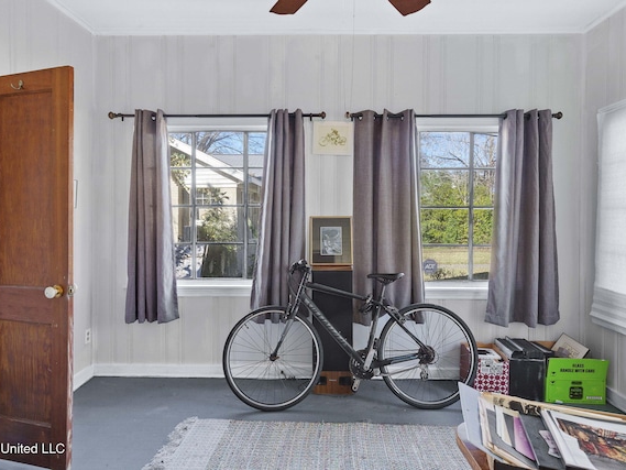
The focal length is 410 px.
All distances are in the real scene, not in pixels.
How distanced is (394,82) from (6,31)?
7.82 ft

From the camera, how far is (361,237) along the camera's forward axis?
113 inches

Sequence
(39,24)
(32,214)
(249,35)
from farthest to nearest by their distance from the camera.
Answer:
1. (249,35)
2. (39,24)
3. (32,214)

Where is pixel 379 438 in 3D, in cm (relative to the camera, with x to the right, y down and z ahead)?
(36, 111, 221)

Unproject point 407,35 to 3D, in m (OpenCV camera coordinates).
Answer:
(0.69, -1.46, 2.97)

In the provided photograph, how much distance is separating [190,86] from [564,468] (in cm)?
305

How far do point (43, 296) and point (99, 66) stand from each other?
1.92 metres

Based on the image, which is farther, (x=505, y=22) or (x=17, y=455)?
(x=505, y=22)

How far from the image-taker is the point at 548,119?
282 centimetres

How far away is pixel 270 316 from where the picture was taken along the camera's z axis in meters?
2.77

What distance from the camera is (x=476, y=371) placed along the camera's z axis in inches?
105

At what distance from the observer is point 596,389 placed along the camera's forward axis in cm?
264

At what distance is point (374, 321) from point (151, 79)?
7.78ft

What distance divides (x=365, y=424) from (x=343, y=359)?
0.48 m

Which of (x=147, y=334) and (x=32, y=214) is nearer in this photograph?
(x=32, y=214)

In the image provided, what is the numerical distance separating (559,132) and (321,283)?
2.05 meters

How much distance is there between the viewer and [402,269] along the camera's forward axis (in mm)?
2893

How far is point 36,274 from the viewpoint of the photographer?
198 cm

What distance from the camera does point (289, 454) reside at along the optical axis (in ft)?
6.81

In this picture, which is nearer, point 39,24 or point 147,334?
point 39,24

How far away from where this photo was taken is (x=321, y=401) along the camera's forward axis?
2.65 m

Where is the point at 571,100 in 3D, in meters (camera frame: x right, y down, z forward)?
(1.89, -0.98, 2.94)

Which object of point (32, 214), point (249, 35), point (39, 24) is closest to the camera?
point (32, 214)
